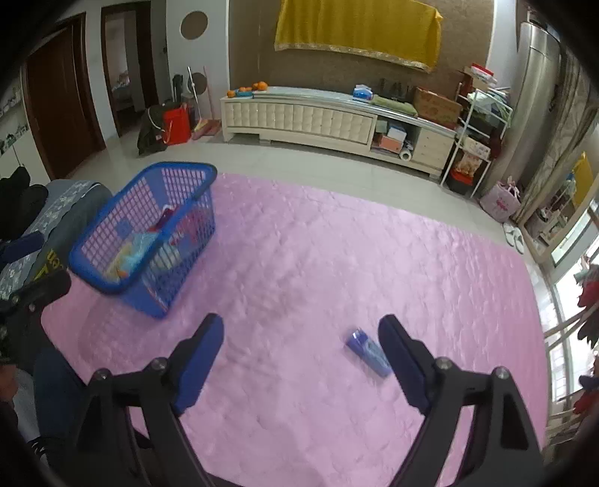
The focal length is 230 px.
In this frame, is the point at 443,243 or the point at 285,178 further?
the point at 285,178

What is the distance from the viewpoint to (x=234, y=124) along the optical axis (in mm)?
1516

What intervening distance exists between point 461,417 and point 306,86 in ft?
6.727

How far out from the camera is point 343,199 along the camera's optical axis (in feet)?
1.680

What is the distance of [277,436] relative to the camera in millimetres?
218

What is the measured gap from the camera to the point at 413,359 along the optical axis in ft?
0.239

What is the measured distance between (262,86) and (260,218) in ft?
4.717

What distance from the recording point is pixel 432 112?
3.788 feet

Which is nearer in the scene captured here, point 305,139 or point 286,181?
point 286,181

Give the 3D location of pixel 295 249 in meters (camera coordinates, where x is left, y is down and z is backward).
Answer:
(0.008, -0.009, -0.412)

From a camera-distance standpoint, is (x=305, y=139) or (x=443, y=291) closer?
(x=443, y=291)

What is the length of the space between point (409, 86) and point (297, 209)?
1.647m

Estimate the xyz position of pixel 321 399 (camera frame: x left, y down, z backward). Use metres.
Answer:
(-0.027, 0.189, -0.254)

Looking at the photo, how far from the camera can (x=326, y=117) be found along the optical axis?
135.3 centimetres

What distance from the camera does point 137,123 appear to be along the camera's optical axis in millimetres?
2254

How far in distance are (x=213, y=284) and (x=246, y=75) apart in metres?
1.959

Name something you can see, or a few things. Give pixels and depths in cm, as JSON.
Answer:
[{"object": "pink table cover", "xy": [337, 244], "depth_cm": 42.7}]

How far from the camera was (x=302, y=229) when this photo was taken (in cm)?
44.5
